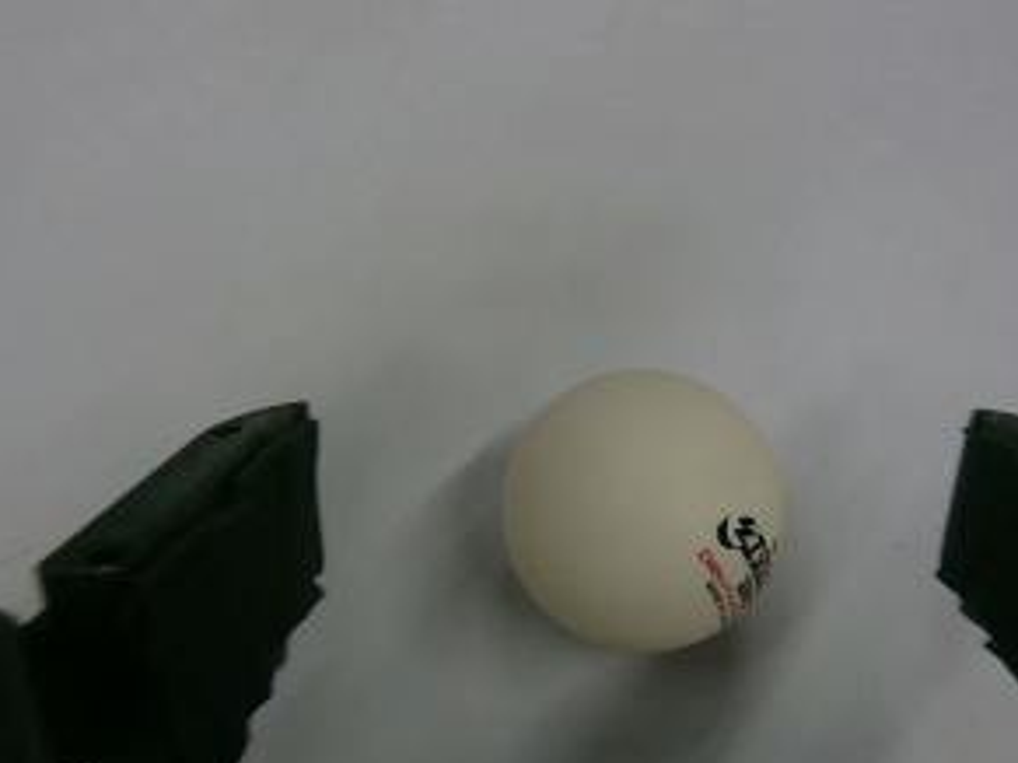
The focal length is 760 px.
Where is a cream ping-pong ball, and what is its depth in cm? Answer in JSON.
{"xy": [641, 495], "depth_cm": 9.4}
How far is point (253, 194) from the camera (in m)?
0.16
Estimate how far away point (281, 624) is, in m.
0.08
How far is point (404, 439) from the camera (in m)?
0.14
